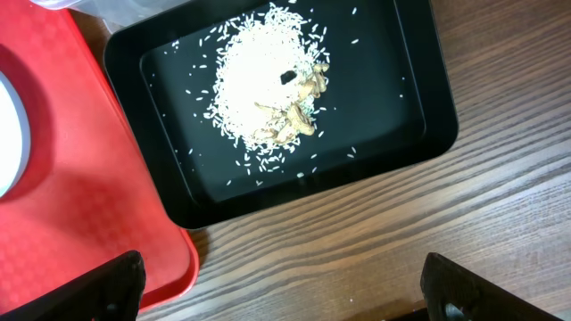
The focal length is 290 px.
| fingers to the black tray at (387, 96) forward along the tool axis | 202 millimeters |
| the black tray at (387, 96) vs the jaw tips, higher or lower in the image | higher |
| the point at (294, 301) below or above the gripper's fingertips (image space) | below |
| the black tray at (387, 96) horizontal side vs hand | right |
